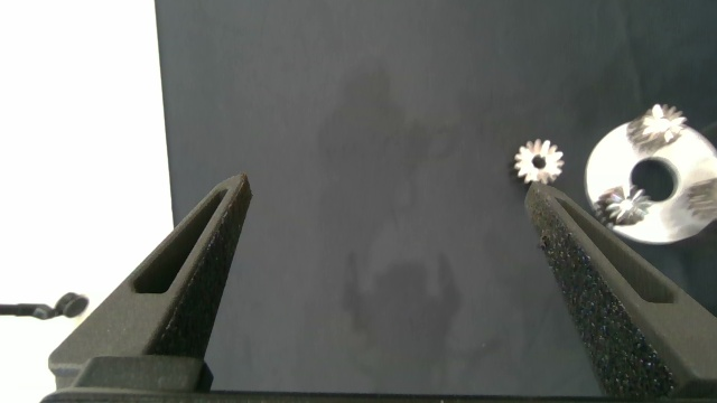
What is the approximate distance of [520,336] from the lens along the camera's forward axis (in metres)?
0.407

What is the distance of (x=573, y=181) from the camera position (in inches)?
16.51

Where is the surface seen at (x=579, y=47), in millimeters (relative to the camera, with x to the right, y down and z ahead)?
(270, -187, 439)

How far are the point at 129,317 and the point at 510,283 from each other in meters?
0.414

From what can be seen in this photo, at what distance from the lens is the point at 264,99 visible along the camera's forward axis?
47.8cm

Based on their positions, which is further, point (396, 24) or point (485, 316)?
point (396, 24)

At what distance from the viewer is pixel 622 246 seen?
93 millimetres

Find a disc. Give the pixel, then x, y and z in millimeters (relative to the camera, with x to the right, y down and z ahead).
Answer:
(661, 184), at (343, -19, 407)

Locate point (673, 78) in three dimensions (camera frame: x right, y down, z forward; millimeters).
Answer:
(368, -143, 420)

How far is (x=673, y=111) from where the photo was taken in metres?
0.385

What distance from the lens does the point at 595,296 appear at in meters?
0.088

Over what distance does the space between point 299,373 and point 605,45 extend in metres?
0.540

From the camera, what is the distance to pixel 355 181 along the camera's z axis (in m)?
0.451

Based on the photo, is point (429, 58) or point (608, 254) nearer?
point (608, 254)

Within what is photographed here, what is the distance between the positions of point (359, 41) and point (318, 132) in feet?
0.430

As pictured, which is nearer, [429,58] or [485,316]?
[485,316]

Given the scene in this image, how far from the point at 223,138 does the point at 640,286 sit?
474 millimetres

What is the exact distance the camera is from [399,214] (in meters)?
0.440
